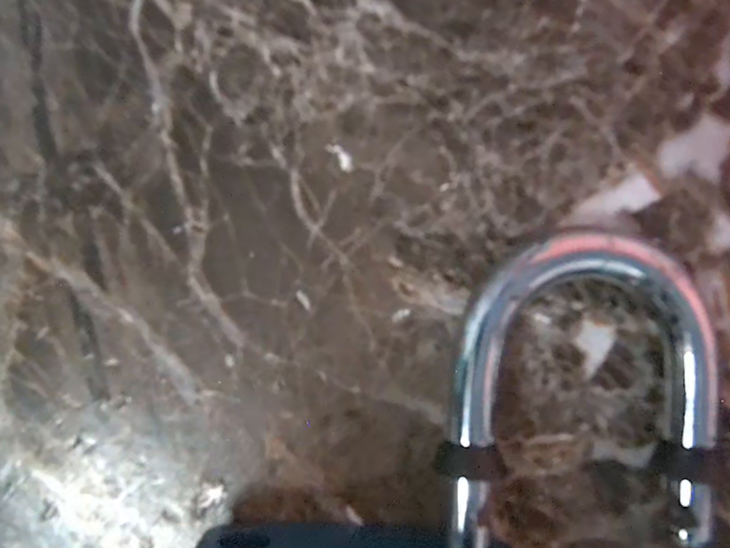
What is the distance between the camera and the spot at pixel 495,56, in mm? Maybe 95 millimetres.
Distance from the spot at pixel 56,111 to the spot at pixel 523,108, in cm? Roughly 7 centimetres.
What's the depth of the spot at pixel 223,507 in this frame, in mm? Roughly 95 millimetres from the viewpoint.
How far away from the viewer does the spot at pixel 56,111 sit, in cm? The depth is 10 centimetres.
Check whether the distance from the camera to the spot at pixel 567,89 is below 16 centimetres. Yep.
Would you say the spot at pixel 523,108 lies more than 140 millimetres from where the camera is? Nope.
